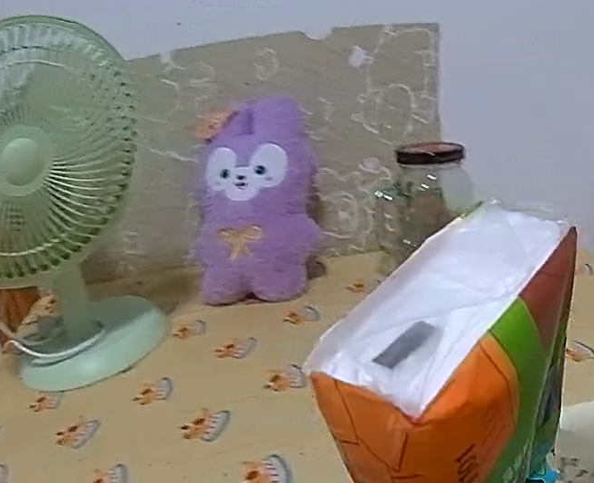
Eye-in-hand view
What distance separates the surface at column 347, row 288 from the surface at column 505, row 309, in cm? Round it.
Straight line: 53 cm.
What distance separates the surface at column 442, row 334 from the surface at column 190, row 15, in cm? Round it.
Straight line: 64 cm.
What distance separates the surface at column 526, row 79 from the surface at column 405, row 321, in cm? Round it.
Straight line: 64 cm.
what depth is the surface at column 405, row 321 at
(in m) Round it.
Close to 0.08 m.
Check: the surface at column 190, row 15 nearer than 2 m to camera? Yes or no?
Yes
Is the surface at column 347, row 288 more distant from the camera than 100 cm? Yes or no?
No
